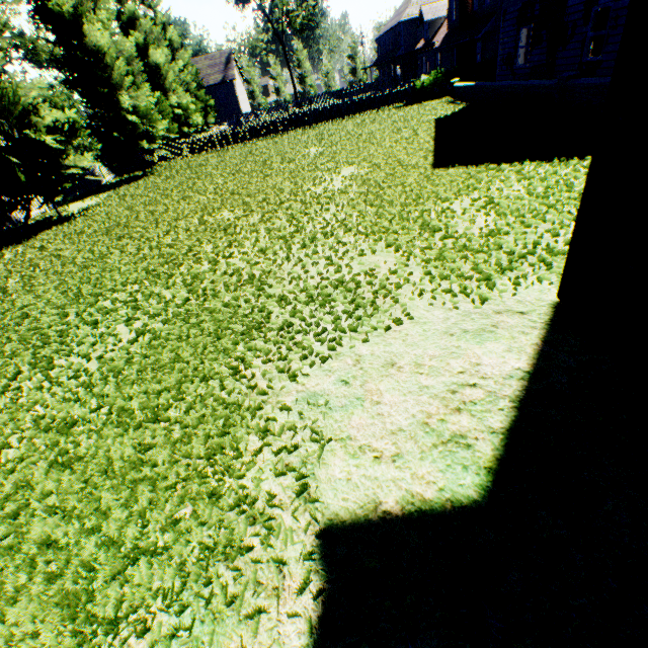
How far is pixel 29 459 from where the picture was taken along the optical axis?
3.18 m

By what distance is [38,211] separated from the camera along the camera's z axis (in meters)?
16.8

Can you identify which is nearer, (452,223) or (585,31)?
(452,223)

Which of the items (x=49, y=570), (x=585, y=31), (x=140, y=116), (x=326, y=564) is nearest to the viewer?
(x=326, y=564)

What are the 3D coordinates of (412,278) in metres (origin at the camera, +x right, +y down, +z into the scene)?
(1.24, -0.63, 4.54)

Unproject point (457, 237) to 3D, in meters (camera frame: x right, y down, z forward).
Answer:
(2.12, -1.38, 5.16)

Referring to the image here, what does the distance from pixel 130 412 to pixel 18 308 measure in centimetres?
548

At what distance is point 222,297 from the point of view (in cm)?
515

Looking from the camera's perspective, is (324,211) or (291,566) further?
(324,211)

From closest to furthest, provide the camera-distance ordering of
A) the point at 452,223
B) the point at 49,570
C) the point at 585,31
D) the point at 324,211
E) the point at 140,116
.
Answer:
the point at 49,570 < the point at 452,223 < the point at 324,211 < the point at 585,31 < the point at 140,116

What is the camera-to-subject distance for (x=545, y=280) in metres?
3.96

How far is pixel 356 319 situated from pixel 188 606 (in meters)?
2.97

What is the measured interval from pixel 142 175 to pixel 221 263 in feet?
67.9

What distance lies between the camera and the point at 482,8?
24875 mm

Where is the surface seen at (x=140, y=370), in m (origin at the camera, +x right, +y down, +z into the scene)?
(-2.34, 0.59, 4.12)

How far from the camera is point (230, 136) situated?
27.0m

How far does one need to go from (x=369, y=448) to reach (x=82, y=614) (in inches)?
85.0

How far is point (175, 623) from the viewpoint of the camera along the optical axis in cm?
191

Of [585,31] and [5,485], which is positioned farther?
[585,31]

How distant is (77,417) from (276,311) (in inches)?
102

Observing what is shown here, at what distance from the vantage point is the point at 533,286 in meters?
3.94

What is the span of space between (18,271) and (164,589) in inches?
416

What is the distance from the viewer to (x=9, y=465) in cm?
320
